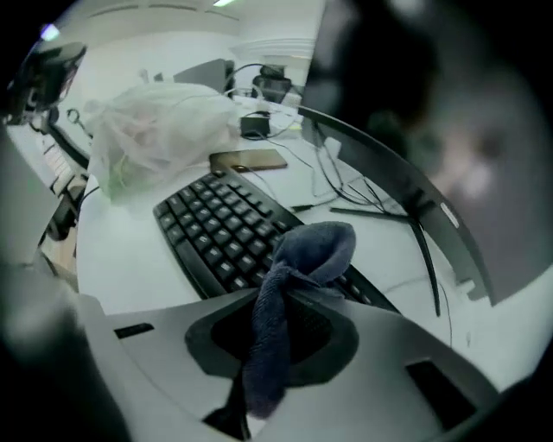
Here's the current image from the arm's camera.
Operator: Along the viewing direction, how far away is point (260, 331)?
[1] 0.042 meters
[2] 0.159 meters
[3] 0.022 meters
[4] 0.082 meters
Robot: 4
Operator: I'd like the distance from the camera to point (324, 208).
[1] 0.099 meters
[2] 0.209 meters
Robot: 2
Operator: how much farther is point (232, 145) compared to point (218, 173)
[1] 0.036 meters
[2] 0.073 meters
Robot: 2
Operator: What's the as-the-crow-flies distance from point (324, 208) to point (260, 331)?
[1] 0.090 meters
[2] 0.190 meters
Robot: 2
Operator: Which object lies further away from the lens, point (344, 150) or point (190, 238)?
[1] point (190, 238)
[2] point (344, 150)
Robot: 2
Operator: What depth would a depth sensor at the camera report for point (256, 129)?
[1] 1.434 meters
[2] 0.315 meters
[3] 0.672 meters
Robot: 2
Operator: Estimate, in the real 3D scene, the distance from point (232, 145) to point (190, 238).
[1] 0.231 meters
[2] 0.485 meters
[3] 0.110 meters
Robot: 1
